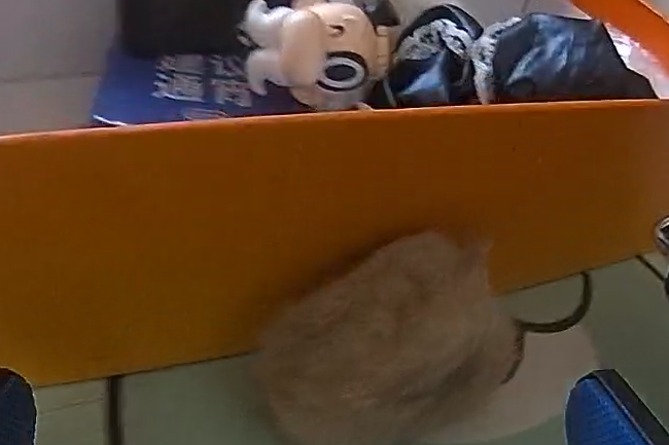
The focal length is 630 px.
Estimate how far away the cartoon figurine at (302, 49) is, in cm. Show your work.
Actual span ≈ 3.9 cm
Edge pixels: (254, 49), (391, 49)
Apparent span = 391 - 254 = 137 px
Depth = focal length * actual span / apparent span = 630 * 3.9 / 137 = 17.9 cm
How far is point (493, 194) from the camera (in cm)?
13.2
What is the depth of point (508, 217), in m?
0.141
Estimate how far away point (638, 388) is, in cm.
15.5
